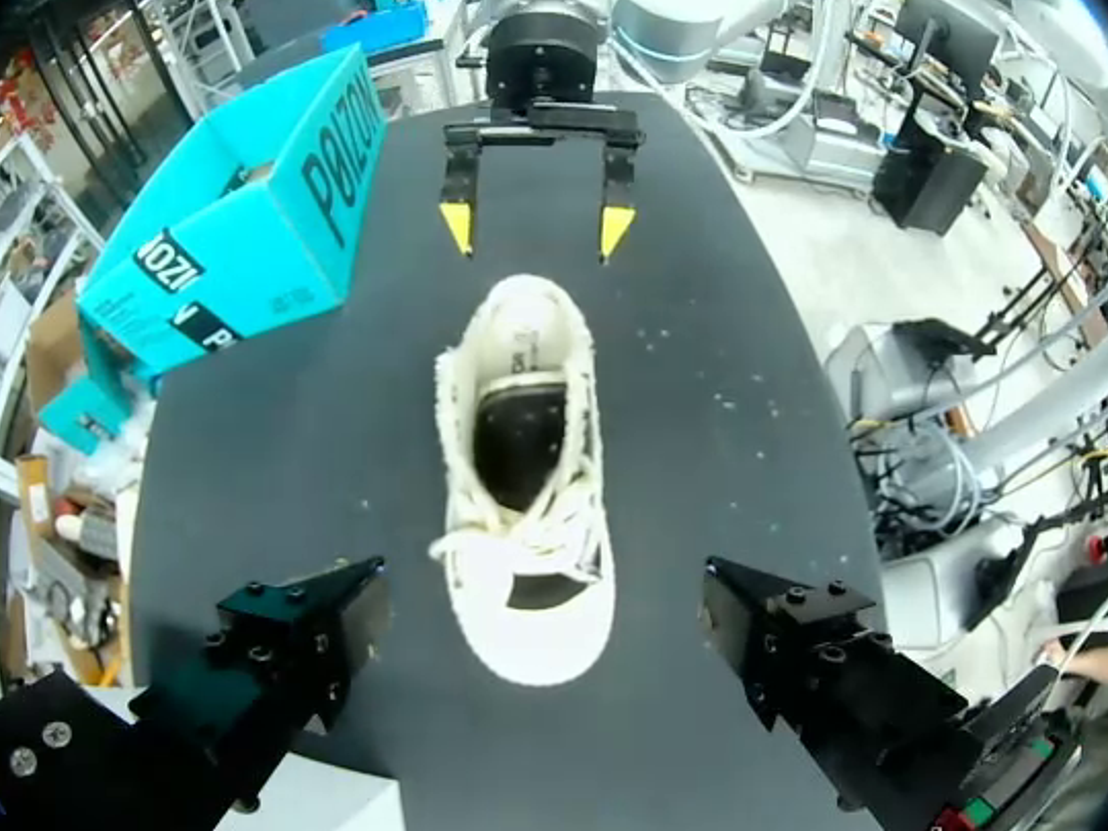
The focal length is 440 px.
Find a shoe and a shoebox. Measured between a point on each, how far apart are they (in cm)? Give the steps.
Shoe: at (524, 552), depth ≈ 19.5 cm
Shoebox: at (232, 249), depth ≈ 26.5 cm
Gap across the image ≈ 31.2 cm
Depth gap = 26.5 − 19.5 = 7.0 cm
Straight-line distance = √(gap across the image² + depth gap²) = √(31.2² + 7.0²) = 32.0 cm
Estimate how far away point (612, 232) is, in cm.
26.5
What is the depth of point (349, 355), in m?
0.340
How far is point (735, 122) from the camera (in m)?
1.653
